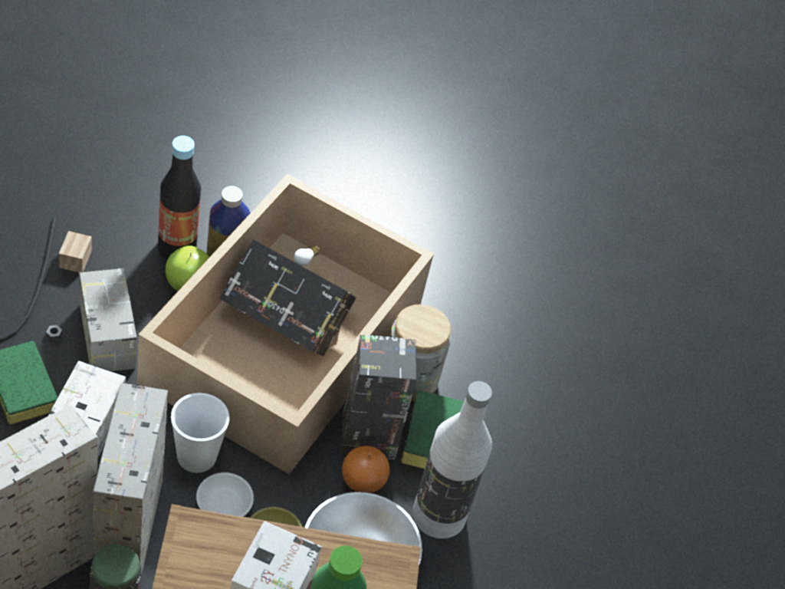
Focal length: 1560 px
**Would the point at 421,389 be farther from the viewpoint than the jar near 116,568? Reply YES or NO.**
YES

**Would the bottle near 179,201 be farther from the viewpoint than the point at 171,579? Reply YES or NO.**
YES

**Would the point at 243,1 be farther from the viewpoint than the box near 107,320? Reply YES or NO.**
YES

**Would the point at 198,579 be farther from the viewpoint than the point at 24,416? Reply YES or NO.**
NO

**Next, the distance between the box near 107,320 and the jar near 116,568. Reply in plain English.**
The real-world distance between the box near 107,320 and the jar near 116,568 is approximately 0.42 metres.

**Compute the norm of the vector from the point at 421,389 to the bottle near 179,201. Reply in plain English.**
The distance separating the point at 421,389 and the bottle near 179,201 is roughly 0.45 metres.

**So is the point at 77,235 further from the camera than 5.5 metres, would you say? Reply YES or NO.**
NO

